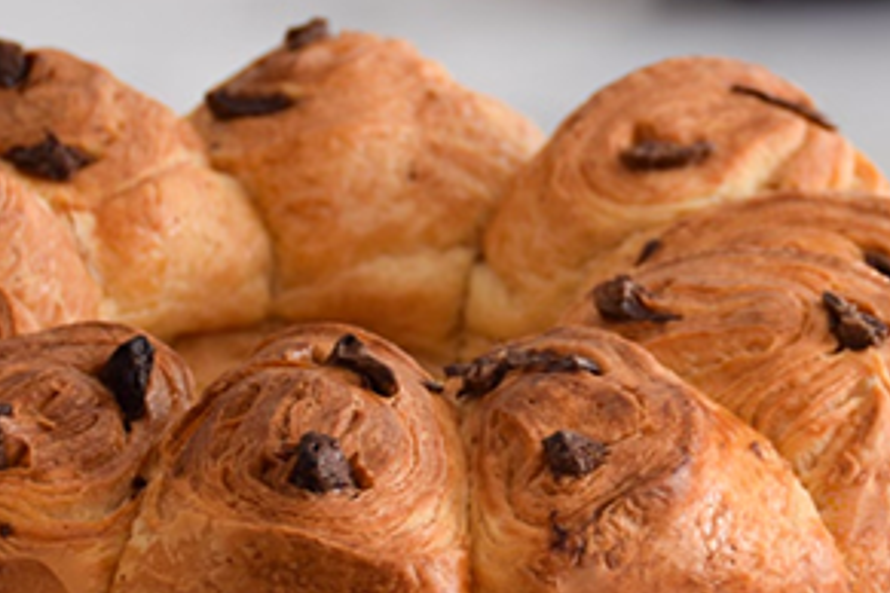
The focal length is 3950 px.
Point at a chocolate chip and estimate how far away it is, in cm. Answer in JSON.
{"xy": [518, 362], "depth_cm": 61.7}
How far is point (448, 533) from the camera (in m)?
0.598
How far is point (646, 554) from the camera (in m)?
0.596
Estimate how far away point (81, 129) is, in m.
0.706
